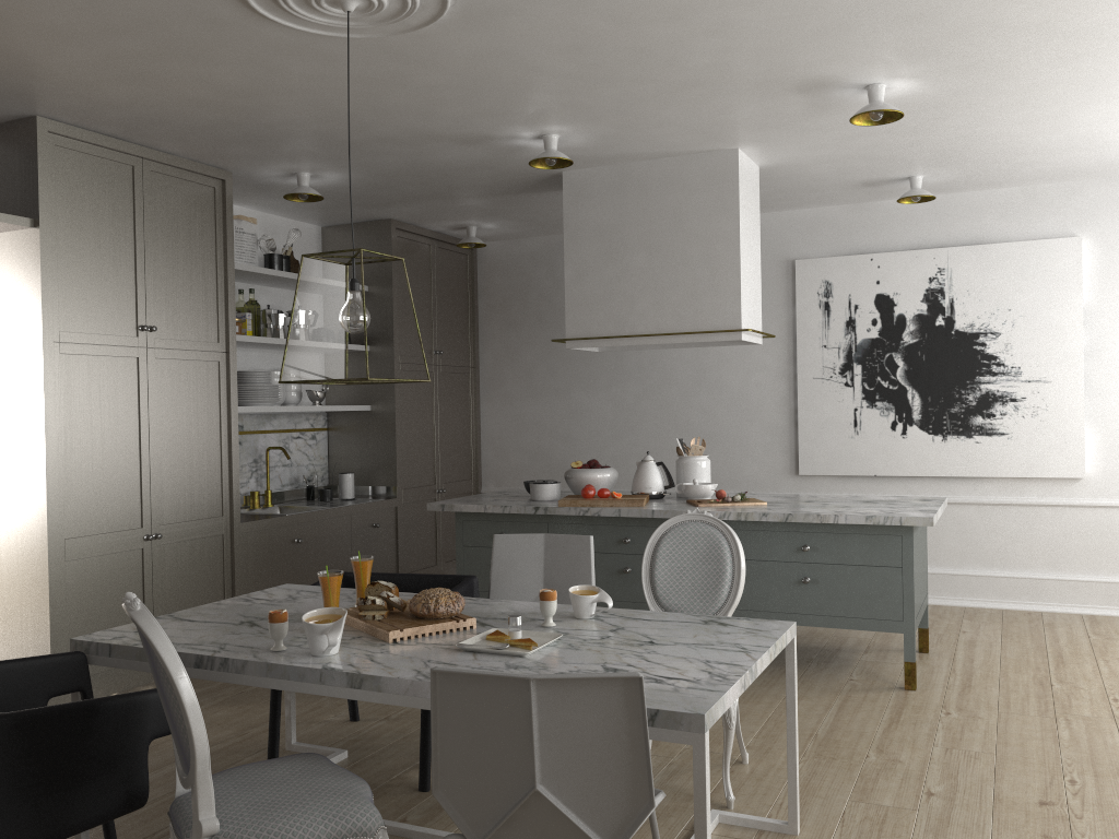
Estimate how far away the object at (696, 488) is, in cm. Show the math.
Edges: (676, 487), (717, 487)
Physical size ≈ 20.1 cm
Size in pixels = 717 - 676 = 41 px
Focal length ≈ 970 px
Depth = focal length · physical size / size in pixels = 970 · 20.1 / 41 = 475.5 cm
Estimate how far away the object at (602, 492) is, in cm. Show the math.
Edges: (581, 489), (621, 498)
Physical size ≈ 19.1 cm
Size in pixels = √((621 - 581)² + (498 - 489)²) = 41 px
Depth = focal length · physical size / size in pixels = 970 · 19.1 / 41 = 451.9 cm
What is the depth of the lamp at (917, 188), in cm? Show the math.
Edges: (898, 198), (935, 198)
Physical size ≈ 19.9 cm
Size in pixels = 935 - 898 = 37 px
Depth = focal length · physical size / size in pixels = 970 · 19.9 / 37 = 521.7 cm
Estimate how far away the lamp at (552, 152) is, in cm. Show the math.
Edges: (528, 162), (573, 161)
Physical size ≈ 19.5 cm
Size in pixels = √((573 - 528)² + (162 - 161)²) = 45 px
Depth = focal length · physical size / size in pixels = 970 · 19.5 / 45 = 420.3 cm
